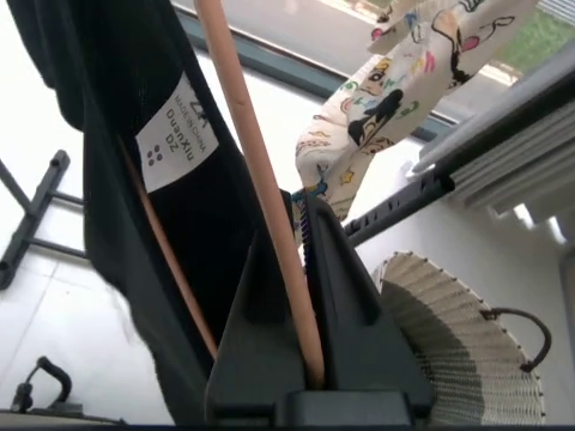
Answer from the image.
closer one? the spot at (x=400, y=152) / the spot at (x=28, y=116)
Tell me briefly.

the spot at (x=28, y=116)

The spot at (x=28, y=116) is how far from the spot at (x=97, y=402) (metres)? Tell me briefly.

Around 0.91 metres, point to point.

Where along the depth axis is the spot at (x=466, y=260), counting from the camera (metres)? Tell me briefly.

1.57 metres.

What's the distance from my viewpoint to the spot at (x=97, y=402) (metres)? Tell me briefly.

0.96 metres from the camera.

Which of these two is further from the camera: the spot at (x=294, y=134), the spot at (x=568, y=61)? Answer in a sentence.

It's the spot at (x=294, y=134).

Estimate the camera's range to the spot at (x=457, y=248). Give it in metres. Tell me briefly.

Around 1.57 metres.

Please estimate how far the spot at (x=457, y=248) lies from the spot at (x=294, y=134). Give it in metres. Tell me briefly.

Estimated: 0.78 metres.

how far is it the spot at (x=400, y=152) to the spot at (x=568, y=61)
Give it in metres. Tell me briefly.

Somewhere around 0.64 metres.

